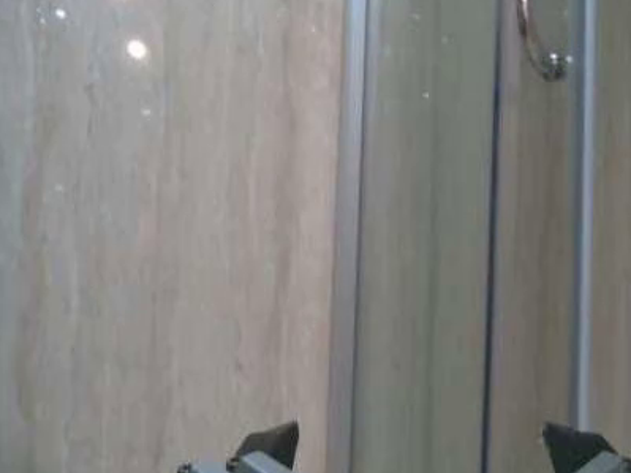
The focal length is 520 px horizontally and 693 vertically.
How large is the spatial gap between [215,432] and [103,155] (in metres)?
0.33

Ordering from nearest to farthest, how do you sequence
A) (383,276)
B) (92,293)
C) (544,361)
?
(92,293) < (383,276) < (544,361)

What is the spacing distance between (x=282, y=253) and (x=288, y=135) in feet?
0.46

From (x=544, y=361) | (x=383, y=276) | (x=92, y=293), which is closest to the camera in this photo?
(x=92, y=293)

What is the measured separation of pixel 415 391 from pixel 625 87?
67.6 cm

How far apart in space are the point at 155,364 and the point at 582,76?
2.050 ft

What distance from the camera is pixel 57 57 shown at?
754mm

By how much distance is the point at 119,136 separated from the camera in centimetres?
76.9

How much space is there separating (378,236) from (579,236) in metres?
0.44

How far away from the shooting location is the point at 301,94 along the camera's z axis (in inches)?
32.90

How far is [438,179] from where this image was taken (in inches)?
35.20

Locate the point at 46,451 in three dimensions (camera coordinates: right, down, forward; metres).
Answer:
(-0.355, 0.217, 0.737)

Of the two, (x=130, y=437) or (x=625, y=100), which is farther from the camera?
(x=625, y=100)

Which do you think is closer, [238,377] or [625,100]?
[238,377]

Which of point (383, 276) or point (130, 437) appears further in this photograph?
point (383, 276)

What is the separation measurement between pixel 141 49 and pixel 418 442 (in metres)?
0.63

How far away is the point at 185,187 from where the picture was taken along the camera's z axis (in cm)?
78.9

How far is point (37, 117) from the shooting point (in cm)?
74.6

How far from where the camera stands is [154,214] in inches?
30.63

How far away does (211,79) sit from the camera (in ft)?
2.63

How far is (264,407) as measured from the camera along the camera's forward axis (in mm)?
807

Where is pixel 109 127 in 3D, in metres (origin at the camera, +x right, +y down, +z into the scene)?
(-0.280, -0.112, 0.767)

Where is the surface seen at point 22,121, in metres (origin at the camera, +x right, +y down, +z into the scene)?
(-0.377, -0.112, 0.742)
